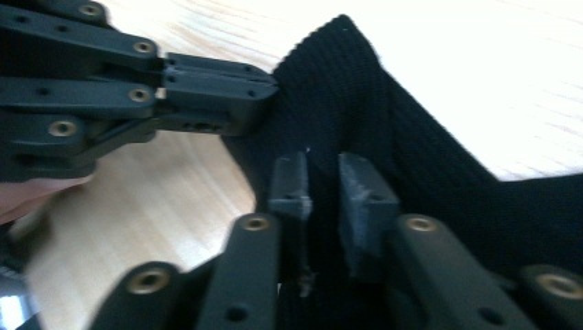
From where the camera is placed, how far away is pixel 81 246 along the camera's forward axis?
0.159 meters

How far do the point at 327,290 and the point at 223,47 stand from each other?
0.141 metres

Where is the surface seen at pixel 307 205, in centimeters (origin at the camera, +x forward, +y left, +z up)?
(7.2, -0.4, -1.0)

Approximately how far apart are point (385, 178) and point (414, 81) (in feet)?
0.165

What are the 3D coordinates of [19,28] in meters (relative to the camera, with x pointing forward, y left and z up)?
(0.094, 0.086, 0.043)

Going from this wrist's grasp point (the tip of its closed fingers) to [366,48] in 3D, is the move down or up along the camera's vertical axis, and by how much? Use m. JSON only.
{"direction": "up", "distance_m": 0.049}

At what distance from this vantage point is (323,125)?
102 mm

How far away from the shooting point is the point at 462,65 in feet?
0.381

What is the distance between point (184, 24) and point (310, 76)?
123 millimetres

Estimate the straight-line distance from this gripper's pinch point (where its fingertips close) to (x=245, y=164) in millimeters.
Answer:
30

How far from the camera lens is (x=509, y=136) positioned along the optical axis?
0.102 m

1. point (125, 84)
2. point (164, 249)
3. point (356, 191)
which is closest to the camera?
point (356, 191)

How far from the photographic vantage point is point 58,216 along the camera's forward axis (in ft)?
0.570

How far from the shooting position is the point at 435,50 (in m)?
0.122

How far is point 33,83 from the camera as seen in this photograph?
89 mm

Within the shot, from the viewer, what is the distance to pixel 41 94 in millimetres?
90

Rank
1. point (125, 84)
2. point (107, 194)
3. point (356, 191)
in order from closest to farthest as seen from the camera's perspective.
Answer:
point (356, 191)
point (125, 84)
point (107, 194)

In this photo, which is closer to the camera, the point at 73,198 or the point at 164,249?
the point at 164,249

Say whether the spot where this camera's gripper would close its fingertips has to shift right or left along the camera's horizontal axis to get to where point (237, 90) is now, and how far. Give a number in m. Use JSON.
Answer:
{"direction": "left", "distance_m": 0.029}

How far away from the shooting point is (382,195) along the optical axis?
70mm

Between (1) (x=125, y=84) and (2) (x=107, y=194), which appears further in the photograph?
(2) (x=107, y=194)

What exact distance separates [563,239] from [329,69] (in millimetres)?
84

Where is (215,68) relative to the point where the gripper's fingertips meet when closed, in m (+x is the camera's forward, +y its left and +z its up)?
(0.002, 0.038, 0.044)

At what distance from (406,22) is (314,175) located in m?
0.086

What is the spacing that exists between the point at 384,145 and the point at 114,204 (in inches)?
5.63

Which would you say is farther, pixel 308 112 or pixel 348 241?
pixel 308 112

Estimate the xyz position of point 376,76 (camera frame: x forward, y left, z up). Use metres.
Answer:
(0.104, -0.030, 0.031)
